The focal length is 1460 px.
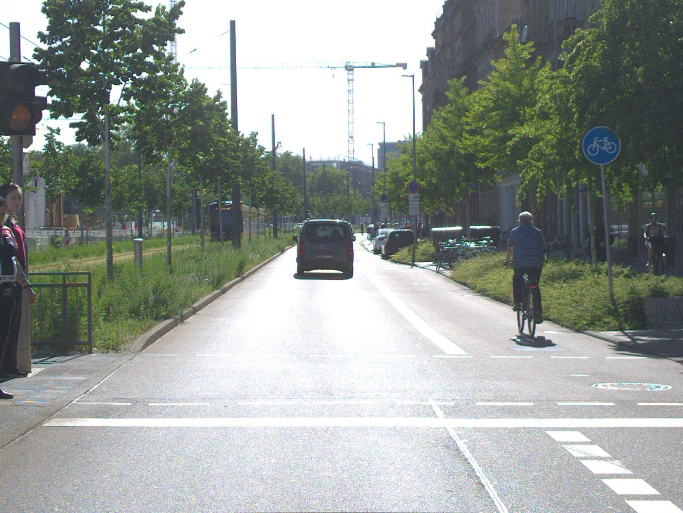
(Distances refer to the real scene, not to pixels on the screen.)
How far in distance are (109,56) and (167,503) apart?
1674 cm

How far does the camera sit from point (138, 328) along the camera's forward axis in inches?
786

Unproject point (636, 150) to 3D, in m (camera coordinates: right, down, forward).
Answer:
(4.61, -1.65, 22.89)

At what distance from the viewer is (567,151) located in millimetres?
35123

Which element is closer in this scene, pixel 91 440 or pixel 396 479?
pixel 396 479

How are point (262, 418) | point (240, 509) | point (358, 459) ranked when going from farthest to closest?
point (262, 418) > point (358, 459) > point (240, 509)

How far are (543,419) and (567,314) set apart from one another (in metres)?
13.3

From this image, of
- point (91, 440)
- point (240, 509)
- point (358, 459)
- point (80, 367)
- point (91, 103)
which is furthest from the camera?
point (91, 103)

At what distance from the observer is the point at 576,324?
23691mm

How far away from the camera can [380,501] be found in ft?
26.6

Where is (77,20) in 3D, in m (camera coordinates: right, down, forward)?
(-4.37, -3.89, 24.26)

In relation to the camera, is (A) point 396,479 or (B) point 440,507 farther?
(A) point 396,479

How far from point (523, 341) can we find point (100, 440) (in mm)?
10477

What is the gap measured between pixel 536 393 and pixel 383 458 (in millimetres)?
4052

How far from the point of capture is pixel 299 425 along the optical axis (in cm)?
1128

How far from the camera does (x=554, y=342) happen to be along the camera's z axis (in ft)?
66.0

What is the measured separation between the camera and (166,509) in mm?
7984

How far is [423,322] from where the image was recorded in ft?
79.7

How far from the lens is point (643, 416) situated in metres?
12.0

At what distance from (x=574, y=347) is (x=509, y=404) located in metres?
6.61

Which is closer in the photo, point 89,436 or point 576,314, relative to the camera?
point 89,436

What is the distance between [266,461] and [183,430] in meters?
1.68

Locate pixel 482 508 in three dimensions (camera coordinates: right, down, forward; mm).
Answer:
(769, 1369, 8021)
